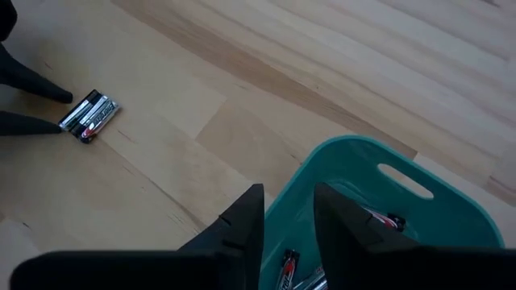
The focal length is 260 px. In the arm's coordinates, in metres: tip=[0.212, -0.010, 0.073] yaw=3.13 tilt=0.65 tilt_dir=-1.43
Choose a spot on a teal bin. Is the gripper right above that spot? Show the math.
Teal bin: pixel (448, 221)
Going straight down, the gripper lands at: (286, 198)
Error right in the image ≈ 0.091 m
Error up in the image ≈ -0.012 m
Image right, in the arm's axes = (cos(yaw), sin(yaw)) = (cos(3.13), sin(3.13)) = (-1.000, 0.012)
Image up, in the arm's axes = (-sin(yaw), cos(yaw)) = (-0.012, -1.000)
Move = error right · image right + error up · image up = 0.091 · (-1.000, 0.012) + (-0.012) · (-0.012, -1.000) = (-0.091, 0.013) m
New position = tip + move = (0.212, -0.010) + (-0.091, 0.013) = (0.121, 0.003) m
Length of the move = √((-0.091)² + 0.013²) = 0.092 m
Lined up (within 0.02 m)? 0.092 ≥ 0.02, so no
